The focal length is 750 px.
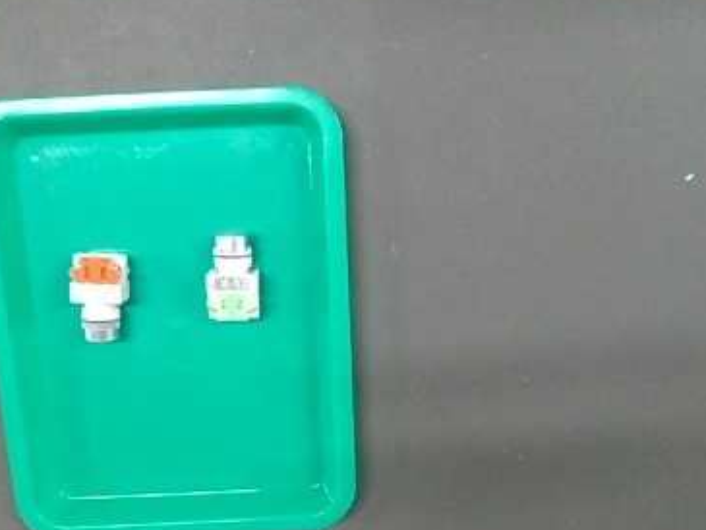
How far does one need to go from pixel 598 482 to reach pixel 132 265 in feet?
1.35

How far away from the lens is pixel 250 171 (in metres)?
0.56

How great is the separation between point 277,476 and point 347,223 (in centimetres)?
21.2

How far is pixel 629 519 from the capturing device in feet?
2.01

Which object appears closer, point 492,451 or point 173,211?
point 173,211

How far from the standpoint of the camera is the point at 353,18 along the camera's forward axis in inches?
21.91

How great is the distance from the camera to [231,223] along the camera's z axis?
566 mm

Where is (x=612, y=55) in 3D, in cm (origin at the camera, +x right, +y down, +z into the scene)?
(18.7, -15.0, 56.9)

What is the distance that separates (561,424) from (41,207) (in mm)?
437

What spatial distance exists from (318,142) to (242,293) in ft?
0.39

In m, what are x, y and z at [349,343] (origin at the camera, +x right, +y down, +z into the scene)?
(-0.003, 0.058, 0.553)

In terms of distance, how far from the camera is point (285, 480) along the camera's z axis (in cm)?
59.0

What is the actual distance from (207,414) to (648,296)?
35.7cm

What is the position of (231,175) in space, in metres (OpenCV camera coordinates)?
(-0.091, -0.066, 0.562)

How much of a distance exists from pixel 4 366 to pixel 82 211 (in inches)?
5.08

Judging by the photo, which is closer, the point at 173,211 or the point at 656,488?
the point at 173,211

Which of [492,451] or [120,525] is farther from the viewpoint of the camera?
[492,451]

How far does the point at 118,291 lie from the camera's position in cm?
54.2

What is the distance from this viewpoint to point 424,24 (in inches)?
22.04

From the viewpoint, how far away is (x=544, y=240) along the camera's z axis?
58.2 centimetres

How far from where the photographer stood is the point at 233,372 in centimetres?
57.8
